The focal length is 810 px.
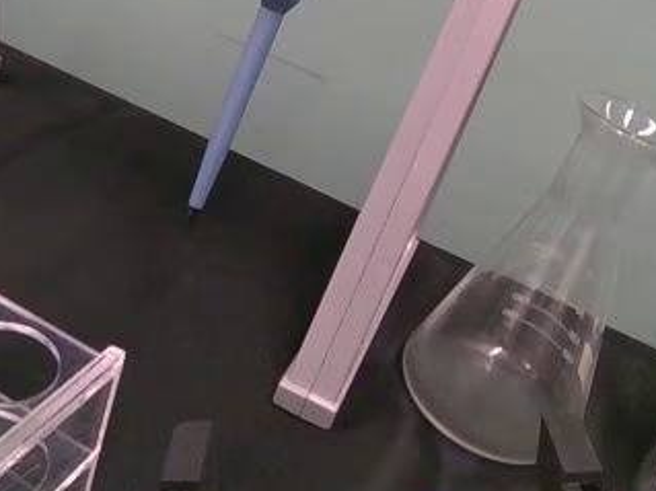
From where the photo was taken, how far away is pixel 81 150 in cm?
45.3

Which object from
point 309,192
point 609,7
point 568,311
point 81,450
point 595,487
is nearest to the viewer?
point 595,487

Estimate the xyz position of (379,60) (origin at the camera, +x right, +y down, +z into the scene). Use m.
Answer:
(0.047, -0.170, 0.728)

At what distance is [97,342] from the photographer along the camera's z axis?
1.102 ft

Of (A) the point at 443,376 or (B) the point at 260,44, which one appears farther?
(A) the point at 443,376

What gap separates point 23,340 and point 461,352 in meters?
0.18

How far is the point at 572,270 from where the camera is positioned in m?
0.32

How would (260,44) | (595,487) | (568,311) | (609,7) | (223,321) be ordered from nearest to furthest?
(595,487) → (260,44) → (568,311) → (223,321) → (609,7)

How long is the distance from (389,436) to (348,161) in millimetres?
463

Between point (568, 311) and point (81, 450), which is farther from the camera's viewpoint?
point (568, 311)

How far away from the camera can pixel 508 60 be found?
685mm

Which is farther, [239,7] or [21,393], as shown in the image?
[239,7]

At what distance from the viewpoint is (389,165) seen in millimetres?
304

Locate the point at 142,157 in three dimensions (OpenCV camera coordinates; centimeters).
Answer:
(-10.8, -5.2, 46.8)

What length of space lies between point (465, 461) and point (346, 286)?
0.09 metres

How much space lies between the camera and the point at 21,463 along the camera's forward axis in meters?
0.20

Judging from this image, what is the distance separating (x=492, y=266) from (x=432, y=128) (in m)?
0.07

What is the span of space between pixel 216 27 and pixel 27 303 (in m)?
0.49

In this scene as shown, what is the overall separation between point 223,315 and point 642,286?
484 millimetres

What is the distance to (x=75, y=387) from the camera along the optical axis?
20.3cm

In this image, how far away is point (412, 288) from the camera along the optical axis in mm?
442

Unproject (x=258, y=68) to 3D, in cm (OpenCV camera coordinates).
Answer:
(-2.6, -6.6, 29.6)

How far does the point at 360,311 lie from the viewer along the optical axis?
32.0 centimetres
